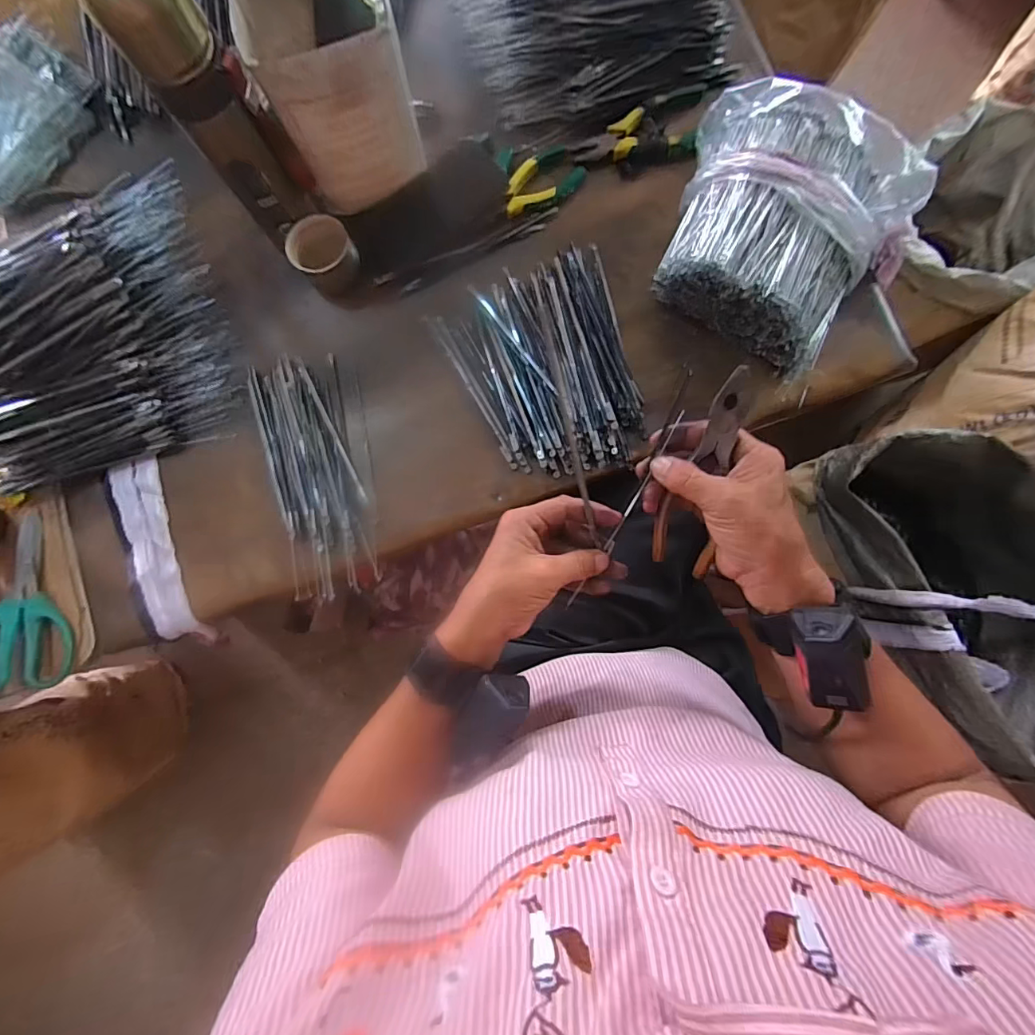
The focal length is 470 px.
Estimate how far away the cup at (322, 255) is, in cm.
49.1
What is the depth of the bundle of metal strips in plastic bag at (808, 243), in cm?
44.6
